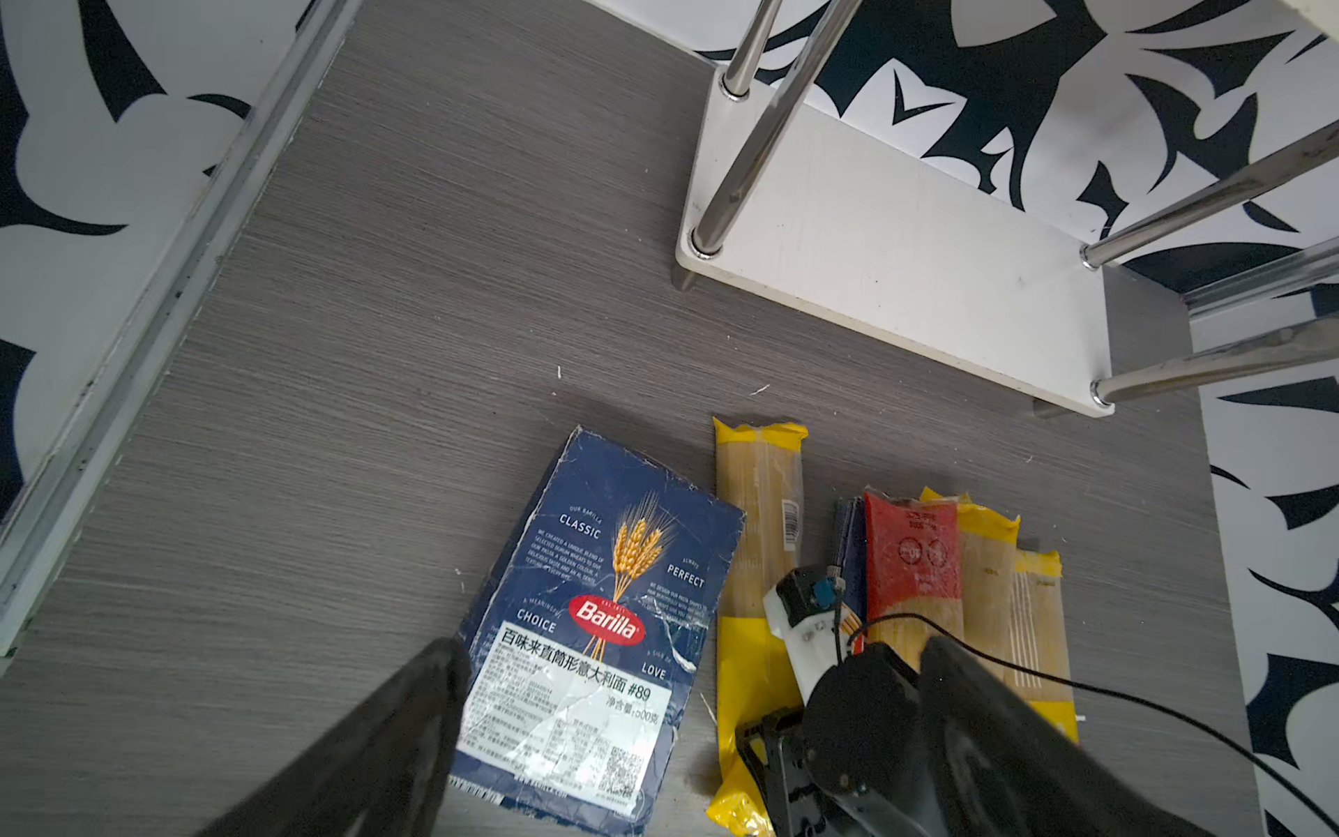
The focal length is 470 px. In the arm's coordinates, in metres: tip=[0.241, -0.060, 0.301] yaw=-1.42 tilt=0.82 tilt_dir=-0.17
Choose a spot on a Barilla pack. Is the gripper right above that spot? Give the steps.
Barilla pack: at (583, 632)
Where the gripper would land: (575, 593)
Gap right in the picture ≈ 0.006 m
Gap up in the picture ≈ -0.021 m
Picture right, in the arm's axes = (cos(yaw), sin(yaw)) = (cos(-1.42), sin(-1.42)) = (0.150, -0.989)
Picture up, in the arm's axes = (-sin(yaw), cos(yaw)) = (0.989, 0.150)
Move = gap right × picture right + gap up × picture up = 0.006 × (0.150, -0.989) + (-0.021) × (0.989, 0.150) = (-0.020, -0.009) m
Goal = tip + move = (0.241, -0.060) + (-0.020, -0.009) = (0.221, -0.069) m
Distance to move = √((-0.020)² + (-0.009)²) = 0.022 m
Lined up (within 0.02 m)? 0.022 ≥ 0.02, so no
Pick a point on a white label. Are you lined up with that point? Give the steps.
White label: at (565, 719)
Where the gripper would land: (575, 593)
Gap right in the picture ≈ -0.003 m
Gap up in the picture ≈ -0.063 m
Picture right, in the arm's axes = (cos(yaw), sin(yaw)) = (cos(-1.42), sin(-1.42)) = (0.150, -0.989)
Picture up, in the arm's axes = (-sin(yaw), cos(yaw)) = (0.989, 0.150)
Move = gap right × picture right + gap up × picture up = -0.003 × (0.150, -0.989) + (-0.063) × (0.989, 0.150) = (-0.063, -0.006) m
Goal = tip + move = (0.241, -0.060) + (-0.063, -0.006) = (0.178, -0.066) m
Distance to move = √((-0.063)² + (-0.006)²) = 0.063 m
Lined up (within 0.02 m)? 0.063 ≥ 0.02, so no
